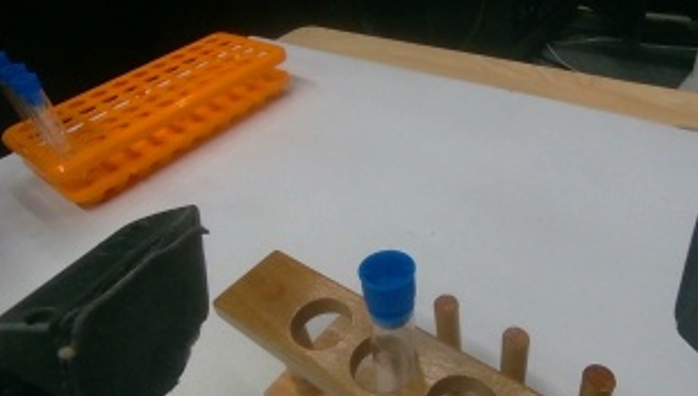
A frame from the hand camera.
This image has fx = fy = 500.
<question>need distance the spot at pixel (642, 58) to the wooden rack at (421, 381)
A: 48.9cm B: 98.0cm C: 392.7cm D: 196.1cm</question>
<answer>D</answer>
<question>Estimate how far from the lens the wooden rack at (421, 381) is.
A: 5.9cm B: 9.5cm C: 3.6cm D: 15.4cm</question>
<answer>D</answer>
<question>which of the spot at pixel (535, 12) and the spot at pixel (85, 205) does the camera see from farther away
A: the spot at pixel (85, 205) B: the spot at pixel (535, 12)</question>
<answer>B</answer>
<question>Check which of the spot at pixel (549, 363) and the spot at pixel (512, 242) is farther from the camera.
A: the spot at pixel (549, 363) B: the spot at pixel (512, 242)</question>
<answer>B</answer>
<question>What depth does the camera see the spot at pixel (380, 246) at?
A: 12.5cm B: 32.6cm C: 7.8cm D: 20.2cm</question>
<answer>B</answer>
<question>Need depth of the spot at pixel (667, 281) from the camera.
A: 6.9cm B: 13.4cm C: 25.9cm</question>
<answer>C</answer>
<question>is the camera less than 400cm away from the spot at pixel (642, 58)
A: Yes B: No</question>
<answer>A</answer>
